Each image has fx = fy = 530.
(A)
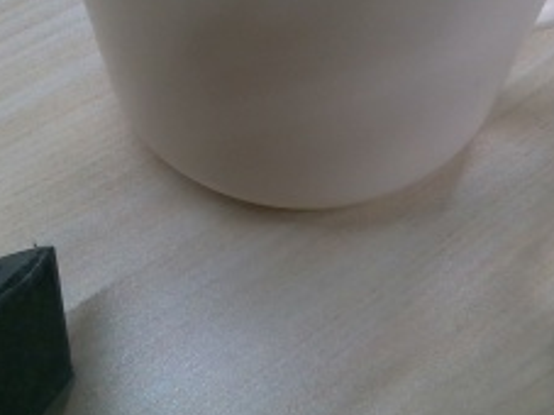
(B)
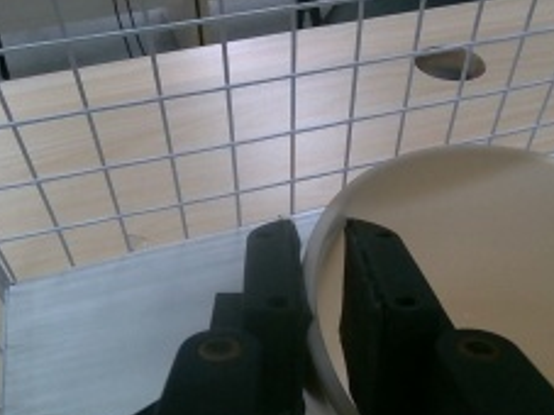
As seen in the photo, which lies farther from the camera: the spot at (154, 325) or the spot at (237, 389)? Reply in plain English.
The spot at (154, 325) is further away.

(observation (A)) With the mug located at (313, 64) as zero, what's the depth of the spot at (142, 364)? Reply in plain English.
2.2 cm more distance.

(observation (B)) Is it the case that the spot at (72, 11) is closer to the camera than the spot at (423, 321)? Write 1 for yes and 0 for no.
0

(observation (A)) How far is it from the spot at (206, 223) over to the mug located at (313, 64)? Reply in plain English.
Best guess: 4.7 cm.

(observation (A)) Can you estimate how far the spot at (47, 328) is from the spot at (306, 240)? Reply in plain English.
That's roughly 5.1 cm.

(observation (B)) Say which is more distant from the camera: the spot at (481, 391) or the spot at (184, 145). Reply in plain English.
I'd go with the spot at (184, 145).

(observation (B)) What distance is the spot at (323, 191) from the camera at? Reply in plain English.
Roughly 27.2 cm from the viewpoint.

